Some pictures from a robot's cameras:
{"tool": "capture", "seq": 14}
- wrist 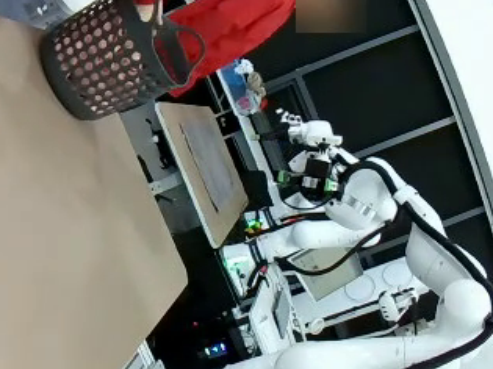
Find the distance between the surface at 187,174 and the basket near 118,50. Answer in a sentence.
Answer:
The actual distance between the surface at 187,174 and the basket near 118,50 is close to 3.8 feet.
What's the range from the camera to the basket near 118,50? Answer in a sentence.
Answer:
The distance between the camera and the basket near 118,50 comes out to 3.0 feet.
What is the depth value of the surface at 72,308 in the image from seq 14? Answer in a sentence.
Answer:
Looking through the camera, the surface at 72,308 in the image from seq 14 is about 2.4 feet away.
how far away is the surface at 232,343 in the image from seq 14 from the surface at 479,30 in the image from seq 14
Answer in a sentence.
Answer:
The straight-line distance between the surface at 479,30 in the image from seq 14 and the surface at 232,343 in the image from seq 14 is 11.0 feet.
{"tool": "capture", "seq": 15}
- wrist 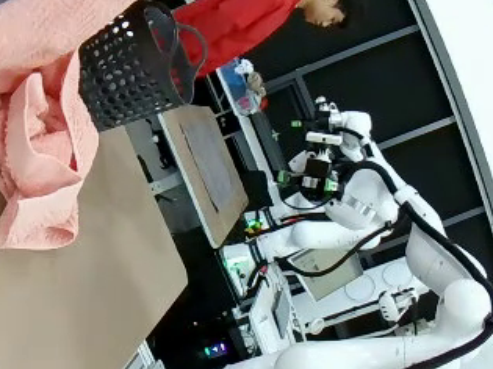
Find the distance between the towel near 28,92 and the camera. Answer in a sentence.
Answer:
In camera coordinates, the towel near 28,92 has a depth of 2.0 feet.
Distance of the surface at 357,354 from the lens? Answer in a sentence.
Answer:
Relative to the camera, the surface at 357,354 sits at a depth of 3.3 feet.
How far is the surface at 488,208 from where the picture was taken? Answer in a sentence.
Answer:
In this image, the depth of the surface at 488,208 is roughly 15.8 feet.
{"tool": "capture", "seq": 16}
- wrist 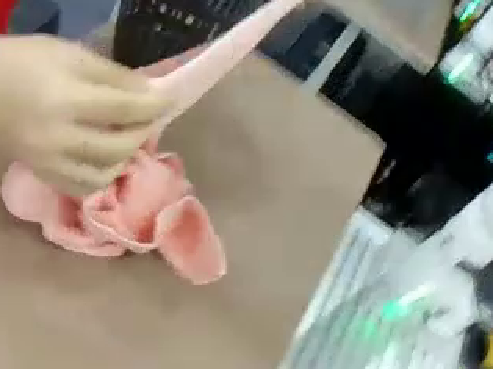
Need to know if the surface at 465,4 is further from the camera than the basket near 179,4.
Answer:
Yep.
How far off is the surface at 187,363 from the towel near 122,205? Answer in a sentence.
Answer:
The vector from the towel near 122,205 to the surface at 187,363 has a length of 0.7 feet.
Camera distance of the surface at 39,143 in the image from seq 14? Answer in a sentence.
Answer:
Relative to the camera, the surface at 39,143 in the image from seq 14 sits at a depth of 2.7 feet.
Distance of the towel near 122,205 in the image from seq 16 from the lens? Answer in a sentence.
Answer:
The towel near 122,205 in the image from seq 16 appears at a camera distance of 2.4 feet.
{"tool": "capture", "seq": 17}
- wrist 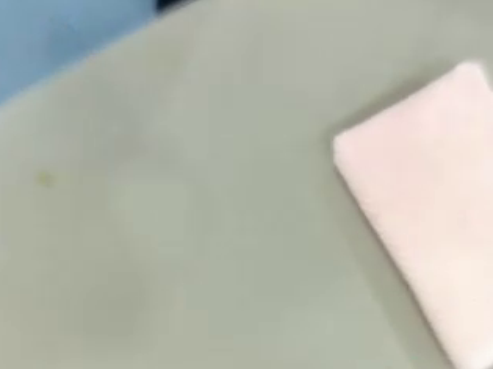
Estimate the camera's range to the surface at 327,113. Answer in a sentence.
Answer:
The surface at 327,113 sits 2.0 feet from the camera.
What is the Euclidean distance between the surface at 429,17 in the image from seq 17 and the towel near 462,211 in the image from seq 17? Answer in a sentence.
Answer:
The estimated distance from the towel near 462,211 in the image from seq 17 to the surface at 429,17 in the image from seq 17 is 0.8 feet.
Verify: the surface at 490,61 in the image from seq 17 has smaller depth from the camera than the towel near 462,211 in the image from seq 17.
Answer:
Nope.
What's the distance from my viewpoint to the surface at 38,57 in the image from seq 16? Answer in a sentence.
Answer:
Along the camera's viewing axis, the surface at 38,57 in the image from seq 16 is 1.3 feet out.
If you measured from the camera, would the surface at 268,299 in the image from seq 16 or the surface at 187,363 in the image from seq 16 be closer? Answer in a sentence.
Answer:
Of the two, the surface at 268,299 in the image from seq 16 and the surface at 187,363 in the image from seq 16, the one nearest the camera is the surface at 187,363 in the image from seq 16.
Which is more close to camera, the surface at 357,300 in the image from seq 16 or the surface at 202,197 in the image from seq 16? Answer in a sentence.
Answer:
Between the surface at 357,300 in the image from seq 16 and the surface at 202,197 in the image from seq 16, the one closer to the camera is the surface at 202,197 in the image from seq 16.
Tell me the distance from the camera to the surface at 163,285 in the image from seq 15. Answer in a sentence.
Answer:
The surface at 163,285 in the image from seq 15 lies at roughly 3.6 feet from the camera.
